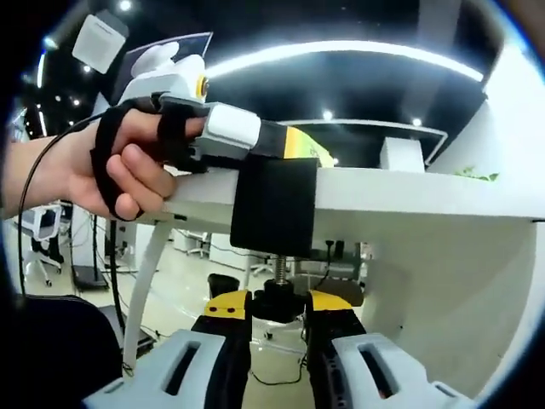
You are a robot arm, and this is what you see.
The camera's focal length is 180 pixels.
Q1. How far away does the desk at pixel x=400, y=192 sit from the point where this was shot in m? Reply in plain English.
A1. The z-distance from the camera to the desk at pixel x=400, y=192 is 0.082 m.

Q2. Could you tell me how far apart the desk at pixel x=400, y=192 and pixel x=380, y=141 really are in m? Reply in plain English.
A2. Pixel x=380, y=141 lies at a distance from the desk at pixel x=400, y=192 of about 4.062 m.

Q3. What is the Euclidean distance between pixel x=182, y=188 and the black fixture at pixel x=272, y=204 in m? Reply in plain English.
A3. From pixel x=182, y=188 to the black fixture at pixel x=272, y=204 it is 0.084 m.

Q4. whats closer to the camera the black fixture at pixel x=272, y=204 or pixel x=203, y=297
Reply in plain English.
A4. Of the black fixture at pixel x=272, y=204 and pixel x=203, y=297, the one in front from the camera's view is the black fixture at pixel x=272, y=204.

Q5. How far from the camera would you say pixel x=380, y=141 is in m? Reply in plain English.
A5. The depth of pixel x=380, y=141 is 3.284 m.

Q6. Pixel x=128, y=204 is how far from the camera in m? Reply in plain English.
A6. Seen from the camera, pixel x=128, y=204 lies at a depth of 0.091 m.

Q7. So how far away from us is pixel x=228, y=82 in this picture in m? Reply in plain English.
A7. From where the picture was taken, pixel x=228, y=82 is about 2.415 m away.

